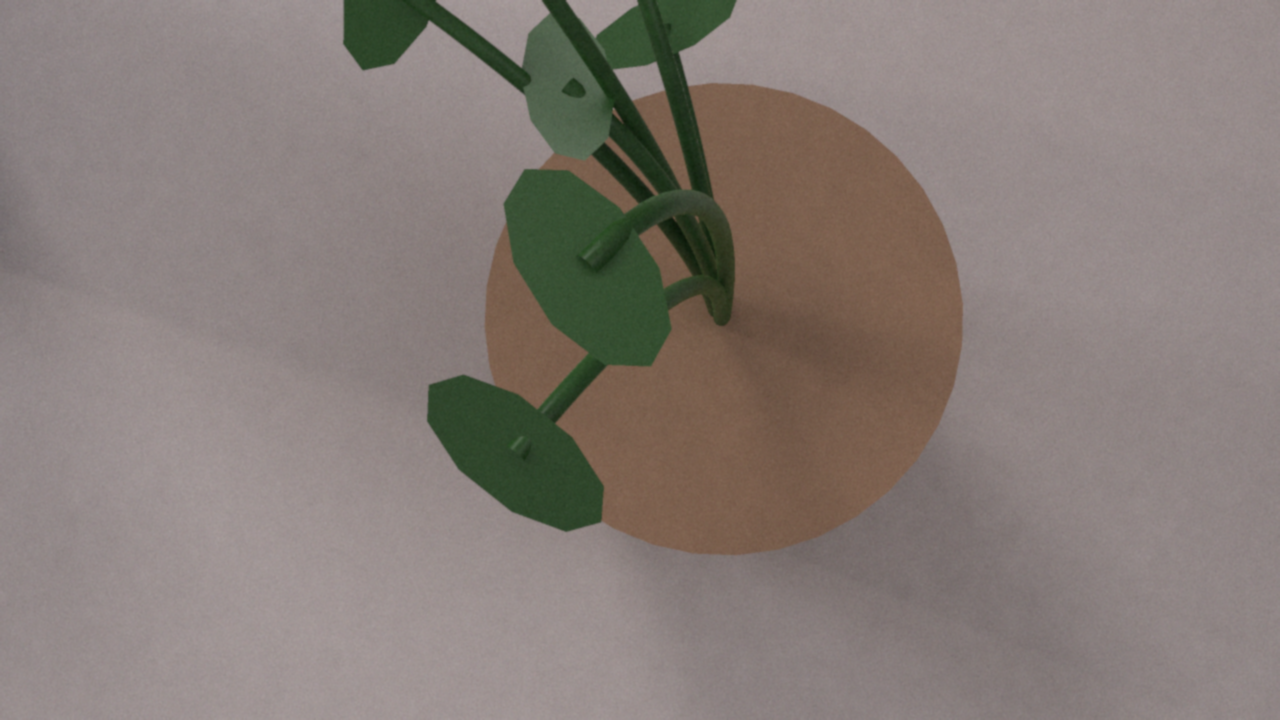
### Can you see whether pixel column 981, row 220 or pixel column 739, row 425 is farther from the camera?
Pixel column 981, row 220 is further.

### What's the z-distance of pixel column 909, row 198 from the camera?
I'd estimate 53.7 centimeters.

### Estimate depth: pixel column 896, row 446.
Looks like 52.8 centimeters.

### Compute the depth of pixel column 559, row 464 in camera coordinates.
About 36.1 centimeters from the camera.

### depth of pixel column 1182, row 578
Somewhere near 63.0 centimeters.

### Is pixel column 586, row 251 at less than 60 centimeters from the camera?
Yes.

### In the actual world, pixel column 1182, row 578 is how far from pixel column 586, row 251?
Looks like 37.0 centimeters.

